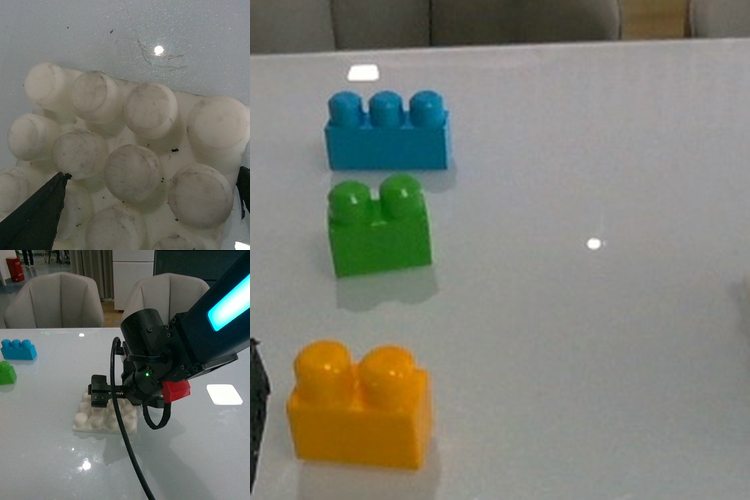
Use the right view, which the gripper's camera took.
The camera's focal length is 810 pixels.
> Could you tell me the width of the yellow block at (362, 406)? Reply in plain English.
Close to 6.9 centimeters.
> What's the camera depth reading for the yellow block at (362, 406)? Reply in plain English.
The camera is 38.1 centimeters from the yellow block at (362, 406).
